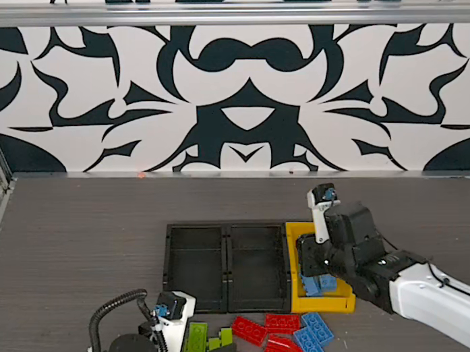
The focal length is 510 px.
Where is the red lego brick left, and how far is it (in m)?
(243, 328), 0.957 m
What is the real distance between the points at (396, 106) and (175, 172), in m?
0.55
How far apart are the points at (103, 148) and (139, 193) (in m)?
0.14
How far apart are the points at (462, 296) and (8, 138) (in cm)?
104.5
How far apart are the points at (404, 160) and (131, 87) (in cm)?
68.4
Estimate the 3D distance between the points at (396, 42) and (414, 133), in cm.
25.6
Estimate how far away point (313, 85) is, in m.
1.10
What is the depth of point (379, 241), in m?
0.72
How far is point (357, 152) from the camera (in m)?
1.25
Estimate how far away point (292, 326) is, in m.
0.97
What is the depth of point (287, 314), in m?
0.97
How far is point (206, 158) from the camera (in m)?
1.25
